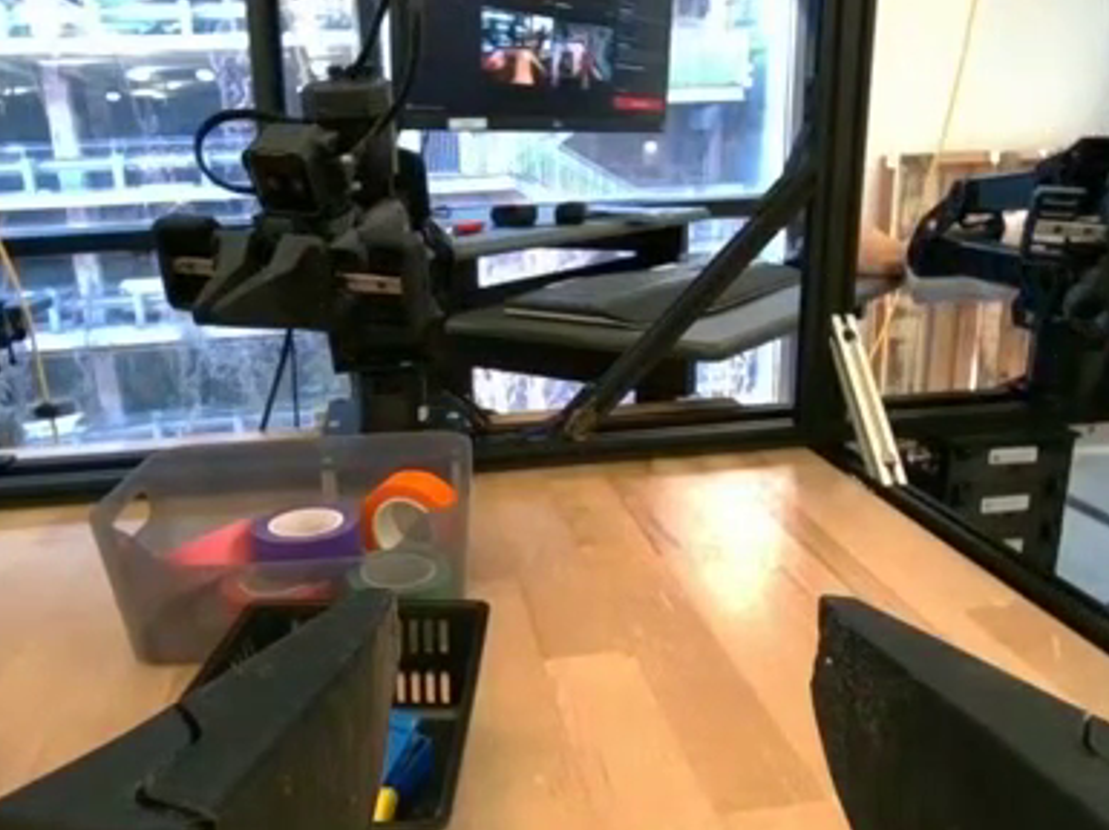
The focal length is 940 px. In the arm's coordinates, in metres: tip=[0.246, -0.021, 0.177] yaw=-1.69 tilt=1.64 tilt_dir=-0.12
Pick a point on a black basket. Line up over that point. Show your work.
Black basket: pixel (442, 623)
Spot straight below the gripper: below the picture
Error right in the picture ≈ -0.048 m
Error up in the picture ≈ 0.291 m
Picture right, in the arm's axes = (cos(yaw), sin(yaw)) = (cos(-1.69), sin(-1.69)) = (-0.119, -0.993)
Picture up, in the arm's axes = (-sin(yaw), cos(yaw)) = (0.993, -0.119)
Move = error right * picture right + error up * picture up = -0.048 * (-0.119, -0.993) + 0.291 * (0.993, -0.119) = (0.295, 0.013) m
Goal = tip + move = (0.246, -0.021) + (0.295, 0.013) = (0.541, -0.008) m
Length of the move = sqrt(0.295^2 + 0.013^2) = 0.295 m
Lined up before the move (within 0.02 m)? 0.295 >= 0.02, so no
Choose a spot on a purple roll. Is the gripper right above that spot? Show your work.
Purple roll: pixel (309, 534)
Spot straight below the gripper: below the picture
Error right in the picture ≈ -0.129 m
Error up in the picture ≈ 0.383 m
Picture right, in the arm's axes = (cos(yaw), sin(yaw)) = (cos(-1.69), sin(-1.69)) = (-0.119, -0.993)
Picture up, in the arm's axes = (-sin(yaw), cos(yaw)) = (0.993, -0.119)
Move = error right * picture right + error up * picture up = -0.129 * (-0.119, -0.993) + 0.383 * (0.993, -0.119) = (0.396, 0.083) m
Goal = tip + move = (0.246, -0.021) + (0.396, 0.083) = (0.642, 0.062) m
Length of the move = sqrt(0.396^2 + 0.083^2) = 0.405 m
Lined up (within 0.02 m)? 0.405 >= 0.02, so no
